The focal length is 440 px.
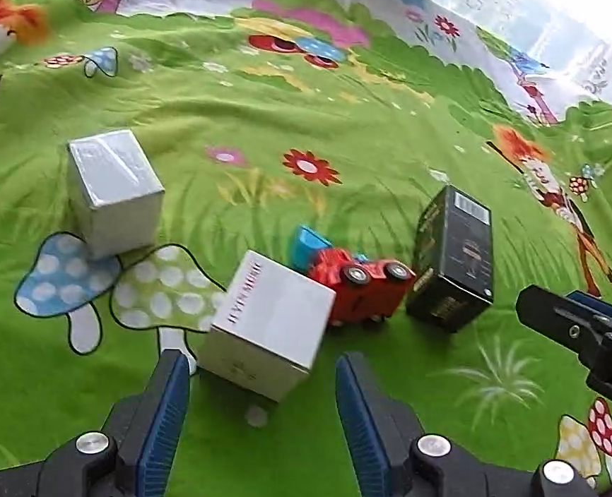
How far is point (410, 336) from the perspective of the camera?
0.242 meters

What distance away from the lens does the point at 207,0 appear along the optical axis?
1.326 ft

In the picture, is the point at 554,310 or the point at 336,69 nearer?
the point at 554,310

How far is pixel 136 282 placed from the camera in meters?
0.193

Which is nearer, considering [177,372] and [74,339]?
[177,372]

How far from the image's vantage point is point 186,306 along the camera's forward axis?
0.197 metres

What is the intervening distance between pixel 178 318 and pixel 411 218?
184mm

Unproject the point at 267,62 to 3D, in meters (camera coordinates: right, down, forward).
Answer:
(-0.032, -0.168, 0.368)

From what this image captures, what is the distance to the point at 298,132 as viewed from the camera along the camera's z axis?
31.4 cm

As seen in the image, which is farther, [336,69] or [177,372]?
[336,69]

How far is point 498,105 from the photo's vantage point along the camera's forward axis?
0.542m

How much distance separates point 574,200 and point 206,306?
49.1 centimetres

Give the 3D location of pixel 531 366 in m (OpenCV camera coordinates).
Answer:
(0.159, 0.082, 0.269)

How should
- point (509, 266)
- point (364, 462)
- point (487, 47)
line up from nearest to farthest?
point (364, 462)
point (509, 266)
point (487, 47)

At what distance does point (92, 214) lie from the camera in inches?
6.47

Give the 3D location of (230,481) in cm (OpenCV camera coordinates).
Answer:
(-2.9, 9.5, 15.7)

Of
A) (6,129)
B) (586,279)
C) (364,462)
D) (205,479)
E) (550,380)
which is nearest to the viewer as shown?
(364,462)

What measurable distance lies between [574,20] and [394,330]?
70.8cm

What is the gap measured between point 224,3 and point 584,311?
1.439ft

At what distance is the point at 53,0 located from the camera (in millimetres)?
276

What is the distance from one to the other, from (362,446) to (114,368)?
0.388 feet

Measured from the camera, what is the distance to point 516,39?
63.0 cm

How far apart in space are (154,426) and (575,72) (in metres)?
0.842
